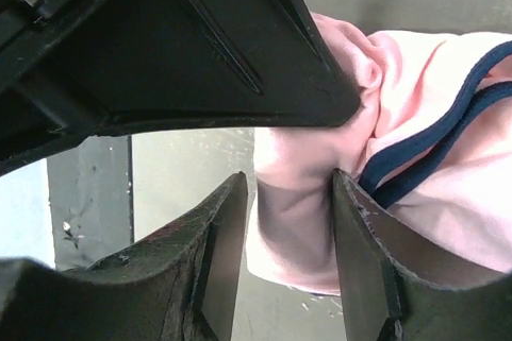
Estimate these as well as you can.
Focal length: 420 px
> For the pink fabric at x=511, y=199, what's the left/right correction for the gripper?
It comes to 6.3 centimeters right.
